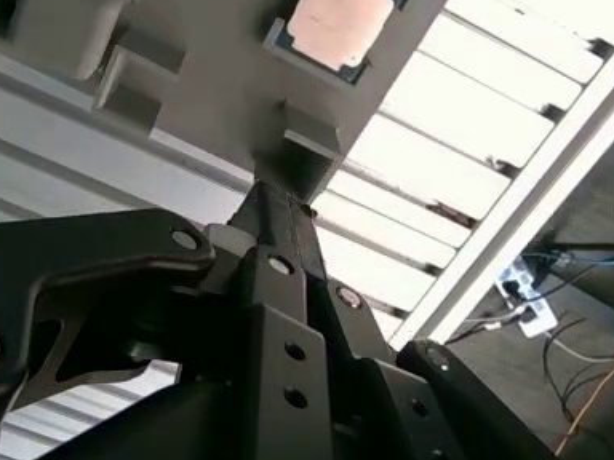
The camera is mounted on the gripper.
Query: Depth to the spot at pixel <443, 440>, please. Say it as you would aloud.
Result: ninety-one millimetres
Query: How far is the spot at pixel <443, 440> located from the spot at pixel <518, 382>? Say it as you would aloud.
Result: one thousand six hundred thirty millimetres
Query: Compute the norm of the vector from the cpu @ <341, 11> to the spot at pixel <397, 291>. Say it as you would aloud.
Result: one hundred ninety-two millimetres
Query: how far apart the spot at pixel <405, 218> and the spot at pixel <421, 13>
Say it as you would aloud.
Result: one hundred twenty-four millimetres
